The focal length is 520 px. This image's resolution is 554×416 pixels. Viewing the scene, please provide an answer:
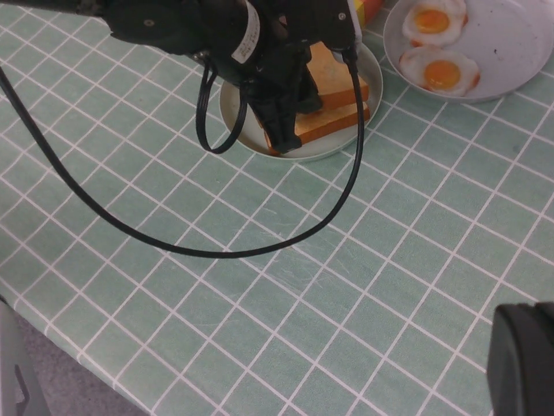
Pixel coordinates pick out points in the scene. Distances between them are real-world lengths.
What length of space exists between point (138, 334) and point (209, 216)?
0.14 metres

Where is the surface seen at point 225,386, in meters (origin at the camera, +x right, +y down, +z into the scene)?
(-0.047, 0.163, 0.481)

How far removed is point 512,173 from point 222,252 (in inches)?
12.00

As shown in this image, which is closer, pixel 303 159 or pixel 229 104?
pixel 303 159

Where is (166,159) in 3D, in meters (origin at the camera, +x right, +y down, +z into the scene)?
(-0.126, -0.055, 0.615)

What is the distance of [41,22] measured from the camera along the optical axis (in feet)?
2.55

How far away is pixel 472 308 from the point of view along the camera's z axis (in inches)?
18.21

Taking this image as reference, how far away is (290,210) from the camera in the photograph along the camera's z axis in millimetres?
550

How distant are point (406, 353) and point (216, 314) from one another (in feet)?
0.61

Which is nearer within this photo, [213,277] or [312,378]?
[312,378]

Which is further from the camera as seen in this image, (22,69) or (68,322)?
(22,69)

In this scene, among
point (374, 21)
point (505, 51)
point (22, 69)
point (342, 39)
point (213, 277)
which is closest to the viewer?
point (342, 39)

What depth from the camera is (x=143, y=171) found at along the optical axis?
0.61 metres

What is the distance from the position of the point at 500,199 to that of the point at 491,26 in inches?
8.93

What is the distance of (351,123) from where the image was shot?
56.8cm

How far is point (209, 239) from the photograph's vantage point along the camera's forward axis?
1.819 feet

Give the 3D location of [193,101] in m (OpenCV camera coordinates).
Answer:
(-0.101, -0.128, 0.648)

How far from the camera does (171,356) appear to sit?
505mm

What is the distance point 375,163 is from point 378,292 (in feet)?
0.47

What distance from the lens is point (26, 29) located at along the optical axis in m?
0.78

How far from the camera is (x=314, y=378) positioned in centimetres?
46.6

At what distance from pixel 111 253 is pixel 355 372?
287mm

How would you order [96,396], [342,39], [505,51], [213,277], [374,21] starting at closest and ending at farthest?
[342,39]
[213,277]
[505,51]
[374,21]
[96,396]
